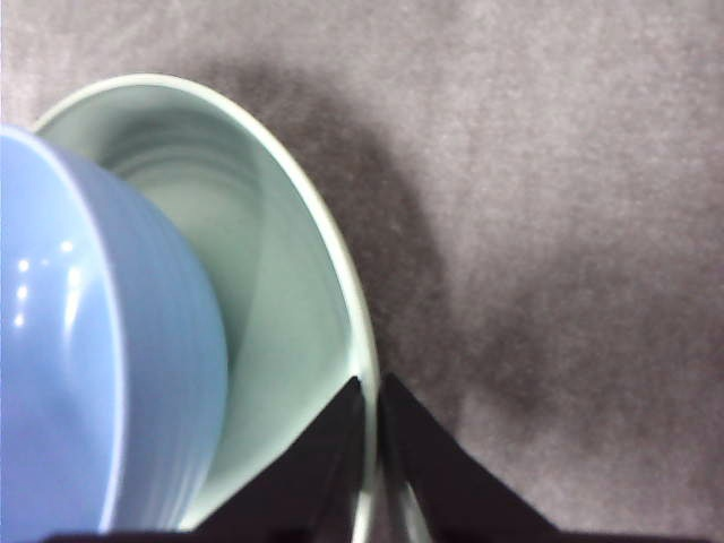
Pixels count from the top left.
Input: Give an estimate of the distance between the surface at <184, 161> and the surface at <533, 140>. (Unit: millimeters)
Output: 106
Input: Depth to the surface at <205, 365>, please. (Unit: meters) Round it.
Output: 0.12
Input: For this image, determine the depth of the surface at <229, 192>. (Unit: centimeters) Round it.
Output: 16
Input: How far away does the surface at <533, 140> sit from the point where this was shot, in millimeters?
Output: 124
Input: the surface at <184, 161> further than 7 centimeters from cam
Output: yes
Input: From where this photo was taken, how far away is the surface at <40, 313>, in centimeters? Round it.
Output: 18
